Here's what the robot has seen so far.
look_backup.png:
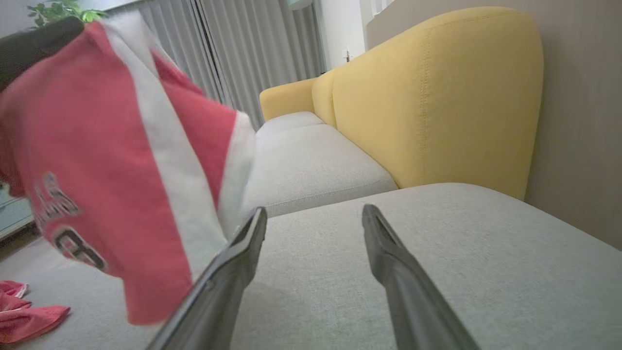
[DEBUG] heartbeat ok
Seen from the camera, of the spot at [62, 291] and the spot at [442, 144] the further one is the spot at [442, 144].
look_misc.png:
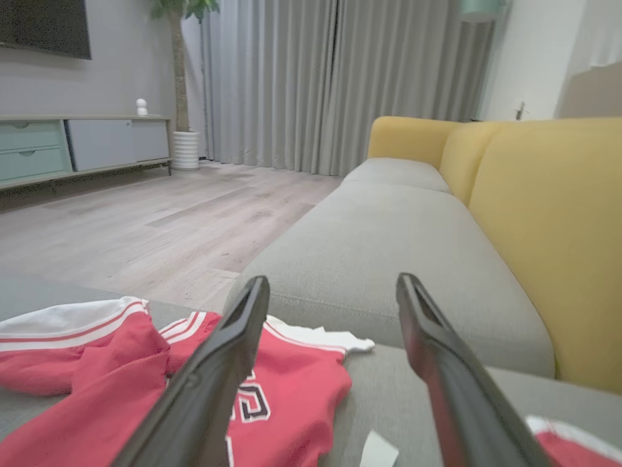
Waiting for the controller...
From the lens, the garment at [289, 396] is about 0.25m away.
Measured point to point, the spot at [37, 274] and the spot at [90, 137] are 1.29m apart.
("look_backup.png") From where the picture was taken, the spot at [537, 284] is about 0.22m away.
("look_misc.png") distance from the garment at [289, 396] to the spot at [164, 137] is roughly 2.98m
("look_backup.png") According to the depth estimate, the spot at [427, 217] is 0.35m from the camera.
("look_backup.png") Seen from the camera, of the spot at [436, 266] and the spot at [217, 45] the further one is the spot at [217, 45].
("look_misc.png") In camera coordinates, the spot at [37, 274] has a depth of 1.20m.
